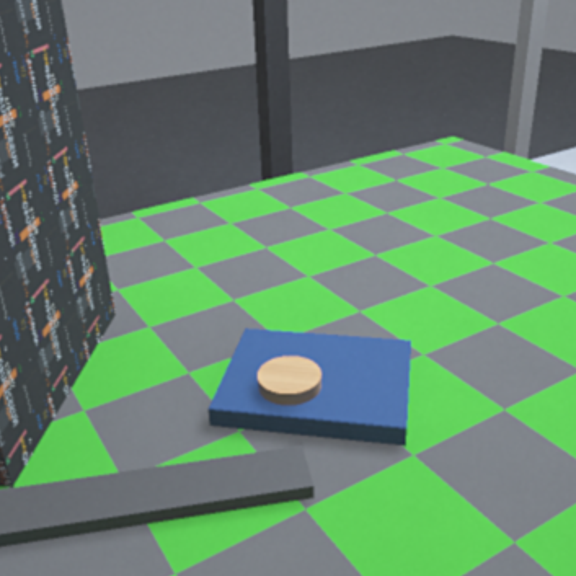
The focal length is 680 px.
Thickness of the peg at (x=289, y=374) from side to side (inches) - 1.2 inches
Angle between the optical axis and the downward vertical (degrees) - 62°
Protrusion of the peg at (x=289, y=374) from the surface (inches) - 0.3 inches
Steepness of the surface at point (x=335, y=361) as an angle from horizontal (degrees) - 0°
